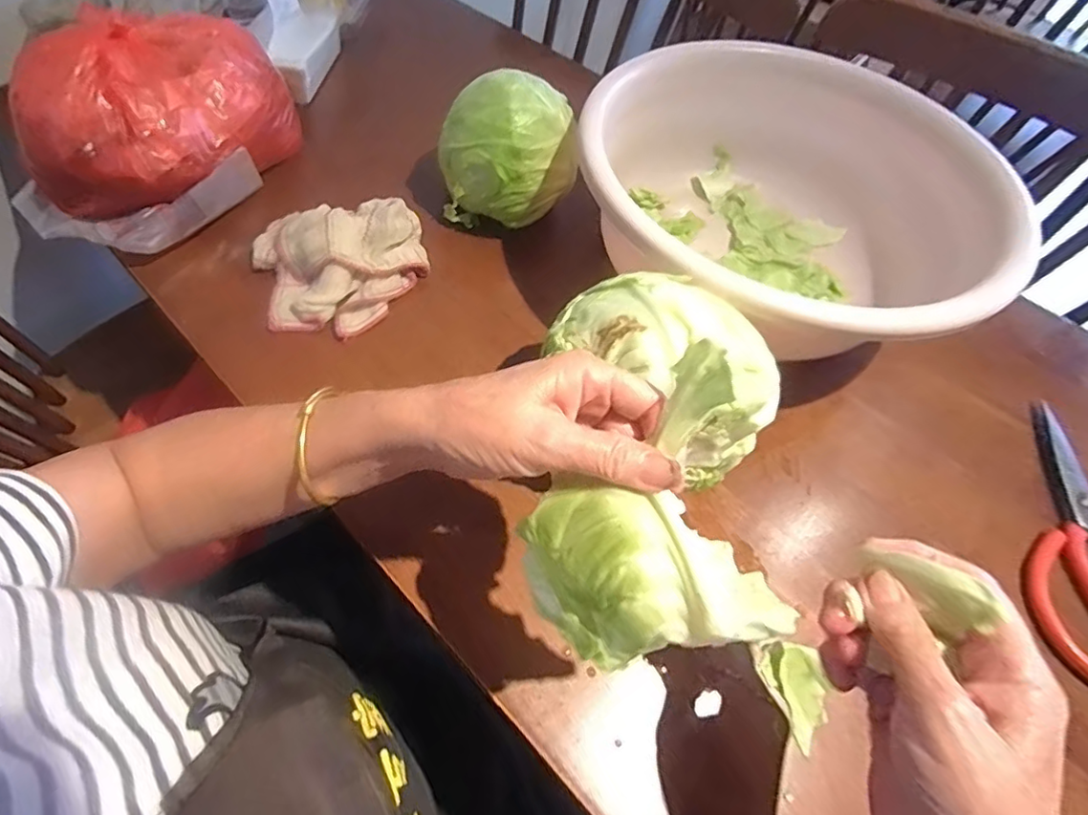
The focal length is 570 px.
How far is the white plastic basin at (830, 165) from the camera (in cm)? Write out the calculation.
Edges: (597, 84), (1008, 305)
Physical size ≈ 40.7 cm
Size in the image = √((1008 − 597)² + (305 − 84)²) = 467 px
Depth = focal length × physical size ÷ size in the image = 570 × 40.7 ÷ 467 = 49.7 cm
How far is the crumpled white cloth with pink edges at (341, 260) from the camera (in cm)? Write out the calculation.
Edges: (251, 263), (429, 263)
Physical size ≈ 15.8 cm
Size in the image = 429 − 251 = 178 px
Depth = focal length × physical size ÷ size in the image = 570 × 15.8 ÷ 178 = 50.6 cm
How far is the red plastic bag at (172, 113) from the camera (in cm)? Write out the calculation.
Edges: (9, 113), (298, 113)
Physical size ≈ 27.2 cm
Size in the image = 298 − 9 = 289 px
Depth = focal length × physical size ÷ size in the image = 570 × 27.2 ÷ 289 = 53.6 cm
